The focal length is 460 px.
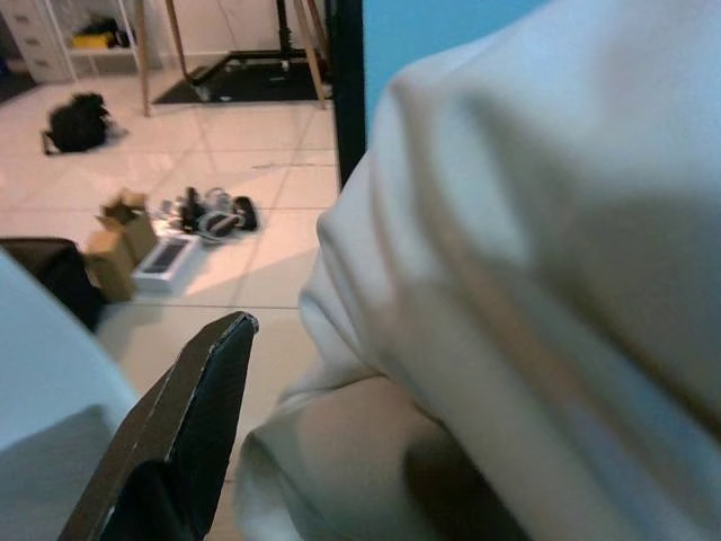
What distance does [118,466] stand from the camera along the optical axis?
68 millimetres

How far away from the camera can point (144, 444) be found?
0.070 meters

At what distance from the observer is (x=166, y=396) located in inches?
3.07

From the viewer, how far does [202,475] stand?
0.077m

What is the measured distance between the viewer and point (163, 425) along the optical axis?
0.073m

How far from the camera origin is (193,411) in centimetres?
7.6

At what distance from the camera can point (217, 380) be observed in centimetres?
8.5

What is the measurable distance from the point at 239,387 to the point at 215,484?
20mm

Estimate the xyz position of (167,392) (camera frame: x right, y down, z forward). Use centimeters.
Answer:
(-3.4, 2.2, 7.9)

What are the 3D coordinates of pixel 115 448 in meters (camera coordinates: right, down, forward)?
(-0.039, 0.028, 0.072)

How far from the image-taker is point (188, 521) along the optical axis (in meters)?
0.073

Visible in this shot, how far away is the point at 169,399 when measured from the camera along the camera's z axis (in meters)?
0.077

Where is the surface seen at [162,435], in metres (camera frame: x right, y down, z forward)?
(-0.031, 0.026, 0.071)
